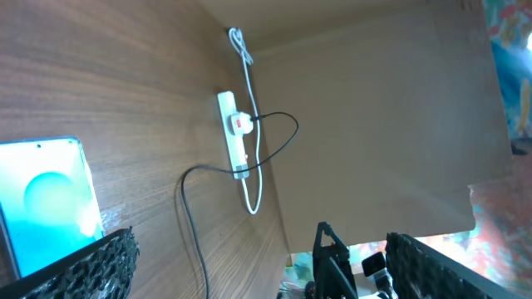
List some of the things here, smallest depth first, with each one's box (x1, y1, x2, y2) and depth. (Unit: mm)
- light blue smartphone: [0, 137, 104, 278]; 205 mm
- white plug: [229, 112, 254, 136]; 595 mm
- white power strip: [218, 91, 249, 179]; 615 mm
- white power strip: [228, 27, 263, 215]; 804 mm

